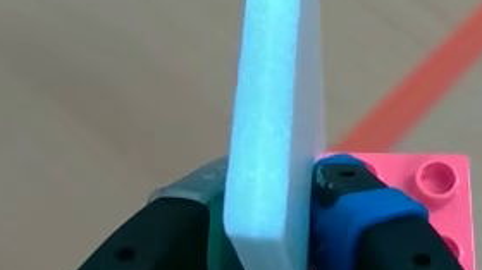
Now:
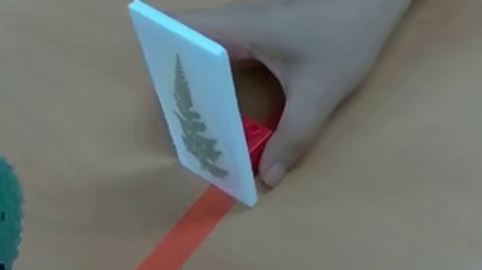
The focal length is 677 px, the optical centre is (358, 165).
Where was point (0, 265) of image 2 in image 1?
on the gripper
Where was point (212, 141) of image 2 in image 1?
hidden
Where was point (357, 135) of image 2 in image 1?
hidden
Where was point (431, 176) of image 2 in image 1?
out of view
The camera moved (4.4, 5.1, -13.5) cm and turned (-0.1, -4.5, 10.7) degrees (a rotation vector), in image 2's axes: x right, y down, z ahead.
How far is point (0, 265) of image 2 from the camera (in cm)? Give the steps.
Same point in image 1: it moves with the camera, so can't triangulate
Depth by eye ≈ 11.0 cm
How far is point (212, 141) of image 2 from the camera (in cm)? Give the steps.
Same point in image 1: hidden, so can't triangulate
Depth by eye ≈ 35.0 cm
